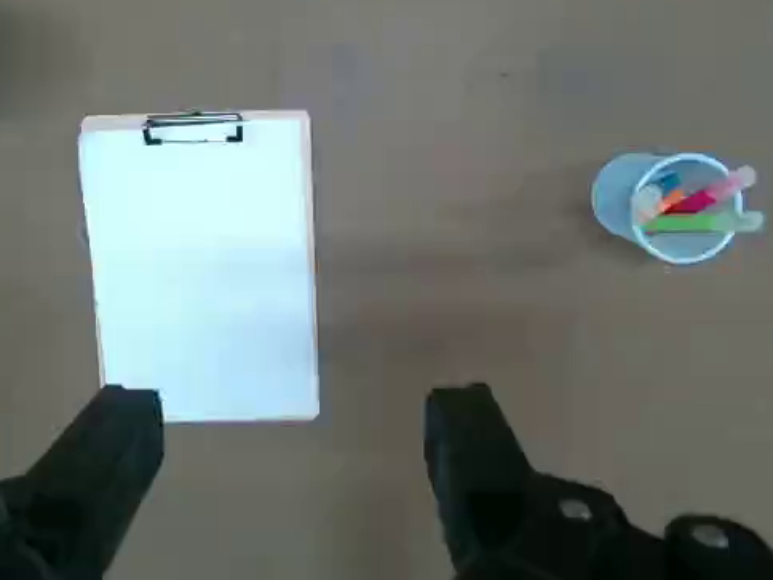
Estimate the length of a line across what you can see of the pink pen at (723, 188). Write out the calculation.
Real span ≈ 7.1 cm
Edge pixels: (677, 213), (755, 172)
Span in the image = √((755 − 677)² + (213 − 172)²) = 88 px
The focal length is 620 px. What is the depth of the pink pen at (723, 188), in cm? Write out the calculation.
Depth = focal length × real span ÷ span in the image = 620 × 7.1 ÷ 88 = 50.0 cm
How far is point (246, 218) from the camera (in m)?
0.598
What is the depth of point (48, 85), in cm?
59.1
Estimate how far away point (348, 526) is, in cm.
63.8
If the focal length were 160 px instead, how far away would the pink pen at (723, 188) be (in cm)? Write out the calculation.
Depth = focal length × real span ÷ span in the image = 160 × 7.1 ÷ 88 = 12.9 cm
